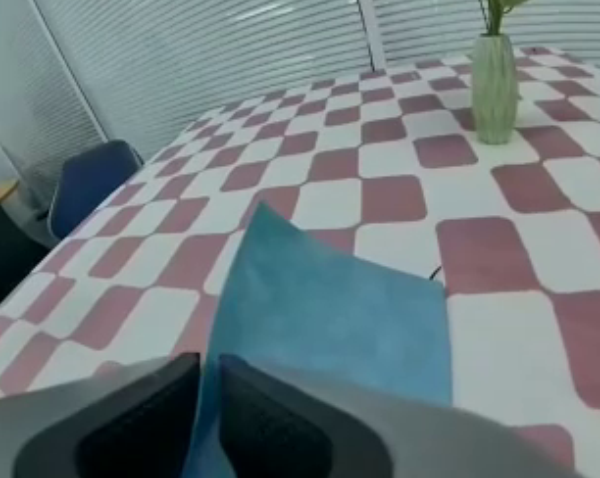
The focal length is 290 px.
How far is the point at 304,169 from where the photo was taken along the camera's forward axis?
411mm

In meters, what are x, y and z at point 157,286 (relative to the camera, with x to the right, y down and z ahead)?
(-0.149, 0.055, 0.290)

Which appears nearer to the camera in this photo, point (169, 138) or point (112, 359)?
point (112, 359)

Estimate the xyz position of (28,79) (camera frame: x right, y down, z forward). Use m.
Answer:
(-1.221, -0.753, 0.861)

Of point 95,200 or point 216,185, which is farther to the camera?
point 95,200

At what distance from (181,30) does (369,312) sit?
3.043 ft

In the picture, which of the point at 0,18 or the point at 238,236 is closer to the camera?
the point at 238,236

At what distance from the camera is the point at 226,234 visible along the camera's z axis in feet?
1.109

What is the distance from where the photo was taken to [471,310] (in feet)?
0.675

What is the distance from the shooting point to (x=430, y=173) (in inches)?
13.17

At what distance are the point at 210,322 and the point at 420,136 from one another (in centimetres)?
36.1

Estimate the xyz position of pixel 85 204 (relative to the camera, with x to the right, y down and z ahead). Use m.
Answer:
(-0.639, -0.096, 0.724)

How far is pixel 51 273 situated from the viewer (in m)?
0.352

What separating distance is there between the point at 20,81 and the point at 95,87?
54.7 cm

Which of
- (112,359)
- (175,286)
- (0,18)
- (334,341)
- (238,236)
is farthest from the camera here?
(0,18)

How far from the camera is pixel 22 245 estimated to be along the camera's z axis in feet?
3.349

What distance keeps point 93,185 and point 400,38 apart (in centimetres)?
94.1

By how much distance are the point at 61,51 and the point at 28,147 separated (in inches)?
32.31

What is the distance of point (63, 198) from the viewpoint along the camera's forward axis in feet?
2.393

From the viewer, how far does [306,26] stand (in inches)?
26.66

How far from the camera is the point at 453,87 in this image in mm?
511

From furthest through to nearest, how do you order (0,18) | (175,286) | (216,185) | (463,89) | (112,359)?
(0,18), (463,89), (216,185), (175,286), (112,359)

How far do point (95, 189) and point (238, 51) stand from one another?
0.595 meters
